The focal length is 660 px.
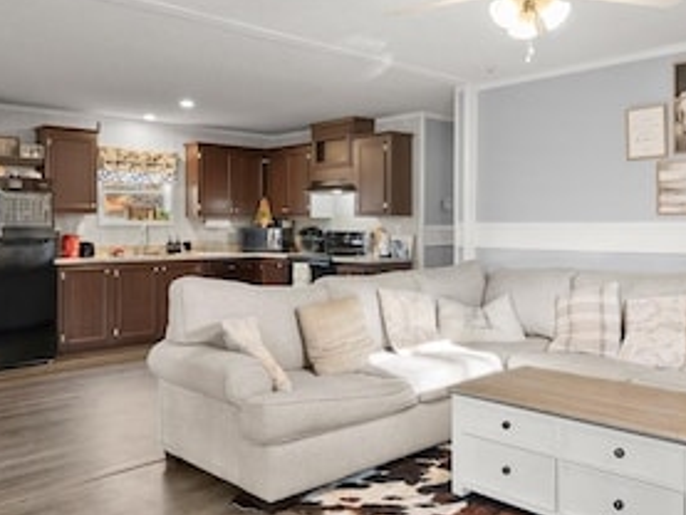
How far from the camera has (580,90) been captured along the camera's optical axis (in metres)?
4.61

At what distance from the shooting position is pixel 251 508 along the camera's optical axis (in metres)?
3.08

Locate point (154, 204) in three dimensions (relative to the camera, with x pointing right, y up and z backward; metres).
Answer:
(-2.09, 0.64, -7.86)

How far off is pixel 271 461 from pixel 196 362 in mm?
613

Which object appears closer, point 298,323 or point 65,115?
point 298,323

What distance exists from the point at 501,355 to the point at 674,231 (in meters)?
1.43

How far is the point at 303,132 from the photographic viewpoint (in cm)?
820

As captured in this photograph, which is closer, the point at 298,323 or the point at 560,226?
the point at 298,323

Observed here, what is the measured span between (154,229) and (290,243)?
1.59 metres

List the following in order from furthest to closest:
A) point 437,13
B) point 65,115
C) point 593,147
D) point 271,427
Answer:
point 65,115 → point 593,147 → point 437,13 → point 271,427

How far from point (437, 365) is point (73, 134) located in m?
4.83

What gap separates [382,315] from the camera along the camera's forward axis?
4088 mm

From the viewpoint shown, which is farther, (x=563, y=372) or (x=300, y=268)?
(x=300, y=268)

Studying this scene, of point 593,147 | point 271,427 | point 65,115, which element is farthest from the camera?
point 65,115

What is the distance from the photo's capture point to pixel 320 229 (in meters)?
8.12

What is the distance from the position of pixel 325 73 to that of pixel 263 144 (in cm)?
367

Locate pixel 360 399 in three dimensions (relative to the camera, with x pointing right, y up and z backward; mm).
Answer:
(104, -670, -3247)

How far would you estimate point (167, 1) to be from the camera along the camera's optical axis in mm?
3559

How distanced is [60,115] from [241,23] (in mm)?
3894

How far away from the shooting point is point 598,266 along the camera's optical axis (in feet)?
15.0

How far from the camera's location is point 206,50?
4.51 meters

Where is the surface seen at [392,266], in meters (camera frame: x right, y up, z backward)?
(0.56, -0.07, -6.95)

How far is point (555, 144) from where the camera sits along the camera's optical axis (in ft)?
15.7
